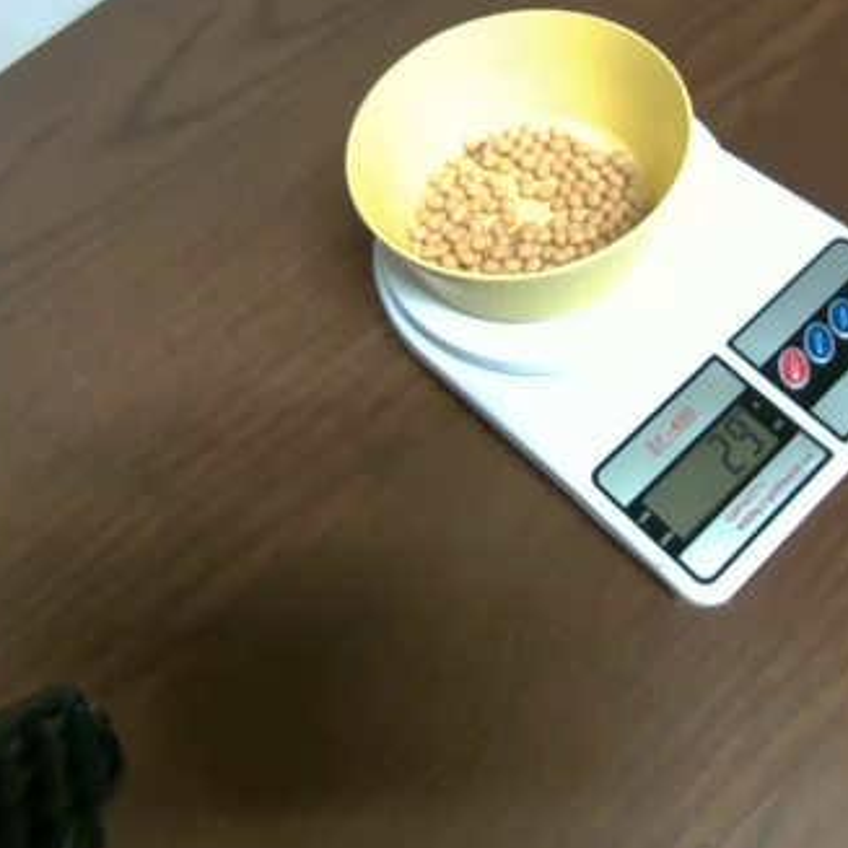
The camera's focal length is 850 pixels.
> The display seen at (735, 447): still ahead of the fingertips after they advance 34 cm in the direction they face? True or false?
False
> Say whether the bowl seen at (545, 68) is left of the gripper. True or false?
False
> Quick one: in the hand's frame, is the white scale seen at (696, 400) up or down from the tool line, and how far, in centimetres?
down by 4.7
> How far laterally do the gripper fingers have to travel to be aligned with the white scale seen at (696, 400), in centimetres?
right by 6.6
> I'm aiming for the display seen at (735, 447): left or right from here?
right
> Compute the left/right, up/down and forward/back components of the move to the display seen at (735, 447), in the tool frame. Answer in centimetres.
right by 7.8, down by 5.9, forward by 19.6
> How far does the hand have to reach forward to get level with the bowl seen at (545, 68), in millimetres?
282
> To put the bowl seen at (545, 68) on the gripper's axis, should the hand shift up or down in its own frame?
up
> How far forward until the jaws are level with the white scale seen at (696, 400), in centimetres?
20.9
